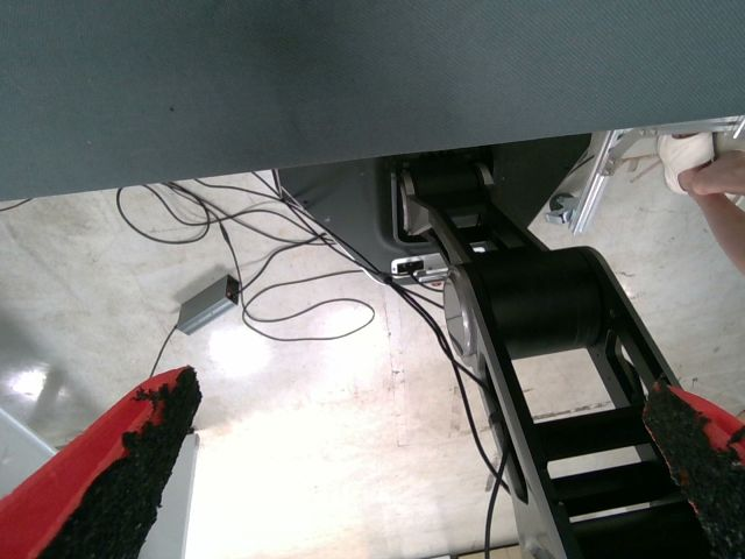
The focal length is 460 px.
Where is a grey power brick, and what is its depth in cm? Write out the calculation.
Pixel: (211, 305)
Edge pixels: (175, 327), (239, 284)
Size in the image = √((239 - 175)² + (327 - 284)²) = 77 px
Physical size ≈ 18.6 cm
Distance = focal length · physical size / size in the image = 460 · 18.6 / 77 = 111.1 cm
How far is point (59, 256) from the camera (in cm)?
102.6
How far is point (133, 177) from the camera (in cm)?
17.5
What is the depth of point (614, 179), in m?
1.060
